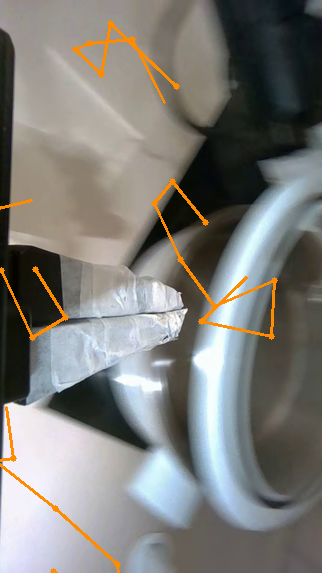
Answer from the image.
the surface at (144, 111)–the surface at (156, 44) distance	5 inches
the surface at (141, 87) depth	16 inches
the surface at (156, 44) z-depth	17 inches
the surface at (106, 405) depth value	14 inches
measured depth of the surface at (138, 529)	14 inches
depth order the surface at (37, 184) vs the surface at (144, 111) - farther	the surface at (144, 111)
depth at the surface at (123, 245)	15 inches
